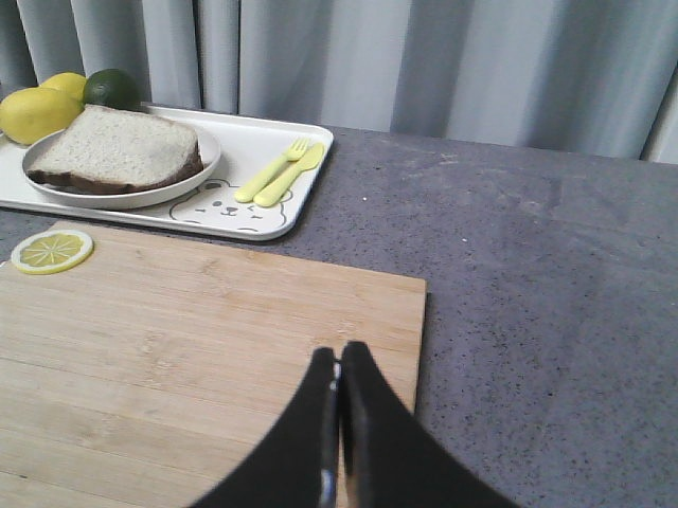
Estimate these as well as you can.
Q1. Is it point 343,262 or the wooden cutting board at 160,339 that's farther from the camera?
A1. point 343,262

